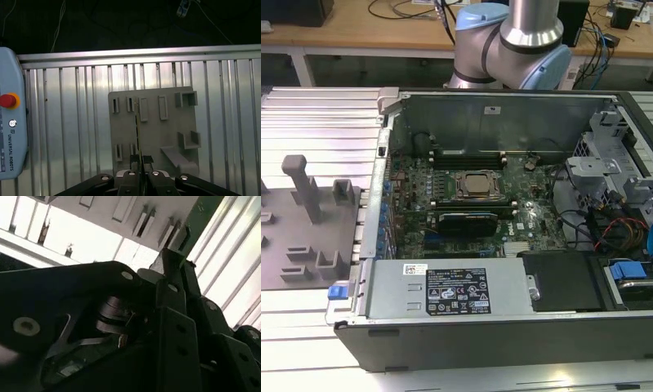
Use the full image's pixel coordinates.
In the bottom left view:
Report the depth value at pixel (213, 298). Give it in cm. about 43.8 cm
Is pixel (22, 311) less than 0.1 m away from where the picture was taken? yes
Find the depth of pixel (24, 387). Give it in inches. about 2.9 in
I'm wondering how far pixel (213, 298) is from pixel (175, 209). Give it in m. about 0.150 m
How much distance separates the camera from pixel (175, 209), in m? about 0.363 m
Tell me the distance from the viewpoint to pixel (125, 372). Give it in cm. about 7.9 cm
